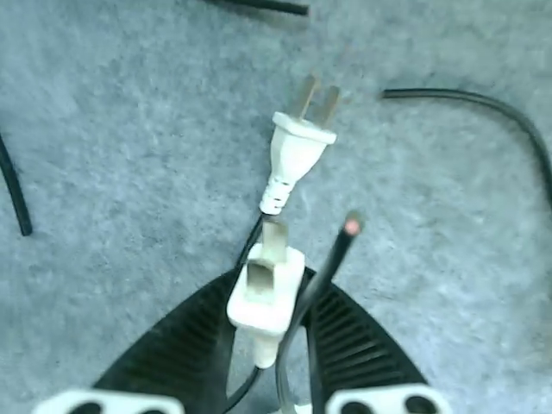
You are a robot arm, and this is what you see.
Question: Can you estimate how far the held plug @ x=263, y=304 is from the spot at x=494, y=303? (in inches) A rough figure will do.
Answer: Somewhere around 5 inches.

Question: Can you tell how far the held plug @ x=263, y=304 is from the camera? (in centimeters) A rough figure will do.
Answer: About 10 centimeters from the camera.

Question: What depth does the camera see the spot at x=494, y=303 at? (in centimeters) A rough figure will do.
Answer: Somewhere near 18 centimeters.

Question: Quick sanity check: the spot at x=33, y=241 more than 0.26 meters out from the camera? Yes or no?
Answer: no

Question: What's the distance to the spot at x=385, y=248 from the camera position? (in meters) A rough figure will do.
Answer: The spot at x=385, y=248 sits about 0.17 meters away.

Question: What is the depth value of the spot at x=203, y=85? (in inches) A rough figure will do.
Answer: It's roughly 6 inches from the lens.

